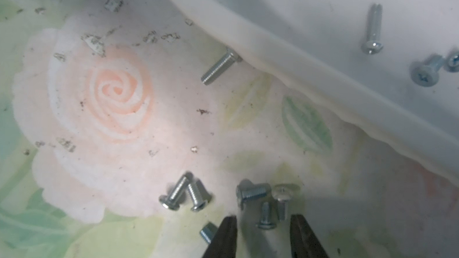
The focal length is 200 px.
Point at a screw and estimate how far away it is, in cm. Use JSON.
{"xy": [424, 74], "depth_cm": 10.4}
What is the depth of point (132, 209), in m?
0.11
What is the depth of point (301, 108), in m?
0.11
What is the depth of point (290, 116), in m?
0.11
